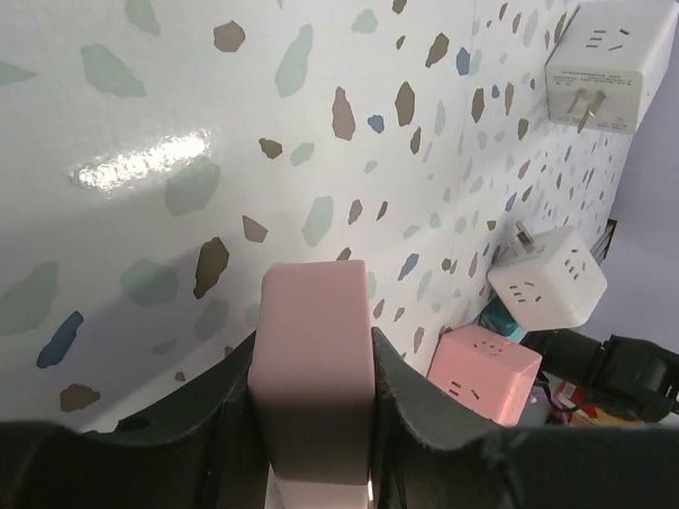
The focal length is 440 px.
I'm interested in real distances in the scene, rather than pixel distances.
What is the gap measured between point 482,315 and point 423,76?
22.7 centimetres

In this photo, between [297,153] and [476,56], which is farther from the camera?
[476,56]

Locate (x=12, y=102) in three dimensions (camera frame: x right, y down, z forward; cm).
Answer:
(-6.8, -3.1, 9.1)

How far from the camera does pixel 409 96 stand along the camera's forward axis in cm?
19.3

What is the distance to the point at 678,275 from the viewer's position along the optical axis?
694 millimetres

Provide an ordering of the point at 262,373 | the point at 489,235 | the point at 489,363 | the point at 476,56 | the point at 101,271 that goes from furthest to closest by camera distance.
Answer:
the point at 489,235, the point at 489,363, the point at 476,56, the point at 101,271, the point at 262,373

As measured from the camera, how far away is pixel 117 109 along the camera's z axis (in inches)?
4.19

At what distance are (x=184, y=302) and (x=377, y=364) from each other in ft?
0.225

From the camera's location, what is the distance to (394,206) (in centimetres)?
21.2

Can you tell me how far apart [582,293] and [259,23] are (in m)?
0.284

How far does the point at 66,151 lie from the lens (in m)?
0.101

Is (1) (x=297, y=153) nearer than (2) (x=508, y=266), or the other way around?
(1) (x=297, y=153)

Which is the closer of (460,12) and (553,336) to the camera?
(460,12)

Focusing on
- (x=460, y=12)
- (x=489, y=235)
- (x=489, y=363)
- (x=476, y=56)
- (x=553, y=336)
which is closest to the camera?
(x=460, y=12)

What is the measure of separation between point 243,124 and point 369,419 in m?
0.092

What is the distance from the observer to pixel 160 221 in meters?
0.125

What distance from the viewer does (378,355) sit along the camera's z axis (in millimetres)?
111

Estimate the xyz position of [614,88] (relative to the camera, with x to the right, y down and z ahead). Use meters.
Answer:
(0.177, -0.107, 0.278)

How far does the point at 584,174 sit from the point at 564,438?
522 mm

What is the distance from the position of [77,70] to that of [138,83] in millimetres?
14

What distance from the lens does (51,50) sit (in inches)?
3.66

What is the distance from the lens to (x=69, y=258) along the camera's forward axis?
0.359 feet

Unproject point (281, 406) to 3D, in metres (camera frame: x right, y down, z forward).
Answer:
(-0.013, 0.033, 0.095)
